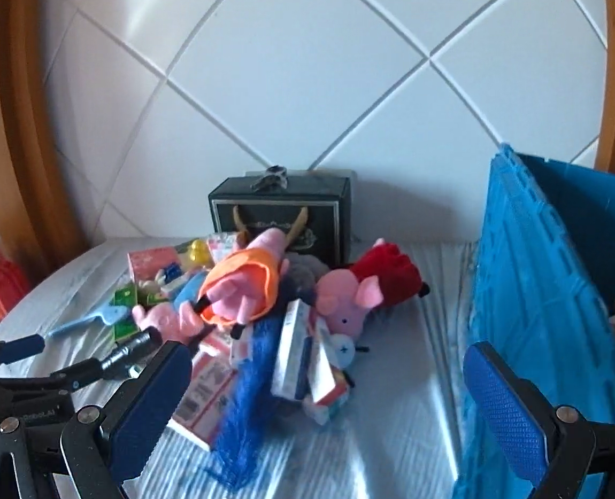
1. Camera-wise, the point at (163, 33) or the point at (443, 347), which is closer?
point at (443, 347)
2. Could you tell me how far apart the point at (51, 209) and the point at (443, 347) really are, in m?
1.079
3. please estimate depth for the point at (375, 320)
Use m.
0.549
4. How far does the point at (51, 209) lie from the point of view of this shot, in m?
0.779
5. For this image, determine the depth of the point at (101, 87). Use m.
0.678
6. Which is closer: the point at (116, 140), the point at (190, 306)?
point at (190, 306)
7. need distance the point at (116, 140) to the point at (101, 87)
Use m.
0.160
